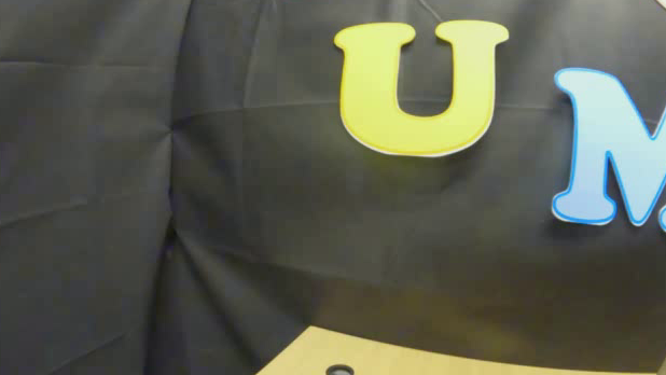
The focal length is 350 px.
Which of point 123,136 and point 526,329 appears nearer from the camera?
point 526,329

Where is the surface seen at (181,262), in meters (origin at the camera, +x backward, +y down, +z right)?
(-0.915, 0.229, -0.446)

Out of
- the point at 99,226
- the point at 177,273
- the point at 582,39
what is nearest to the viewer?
the point at 582,39

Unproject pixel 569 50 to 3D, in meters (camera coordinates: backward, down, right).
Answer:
(-0.518, -0.338, 0.448)

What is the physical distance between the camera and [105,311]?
26.07 inches

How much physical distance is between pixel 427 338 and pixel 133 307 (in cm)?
74.3

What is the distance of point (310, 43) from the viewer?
2.504 feet

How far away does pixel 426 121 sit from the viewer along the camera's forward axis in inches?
25.18

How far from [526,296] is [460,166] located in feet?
1.054

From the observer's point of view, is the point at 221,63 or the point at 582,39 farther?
the point at 221,63

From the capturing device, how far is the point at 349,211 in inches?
28.68

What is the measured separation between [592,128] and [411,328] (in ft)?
1.991

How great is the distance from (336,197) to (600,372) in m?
0.792

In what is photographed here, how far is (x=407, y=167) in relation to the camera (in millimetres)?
671

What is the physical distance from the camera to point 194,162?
931 millimetres

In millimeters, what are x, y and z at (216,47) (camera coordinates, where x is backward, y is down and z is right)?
(-897, -473, -343)

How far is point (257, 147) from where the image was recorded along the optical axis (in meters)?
0.831

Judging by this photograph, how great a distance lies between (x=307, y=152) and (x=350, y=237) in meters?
0.235

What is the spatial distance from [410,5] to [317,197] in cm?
53.9

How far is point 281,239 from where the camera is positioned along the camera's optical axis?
2.659ft

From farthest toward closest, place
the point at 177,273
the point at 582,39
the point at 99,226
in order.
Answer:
the point at 177,273
the point at 99,226
the point at 582,39

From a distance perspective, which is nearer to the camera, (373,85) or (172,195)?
(373,85)

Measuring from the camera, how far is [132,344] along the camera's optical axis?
71.3 centimetres
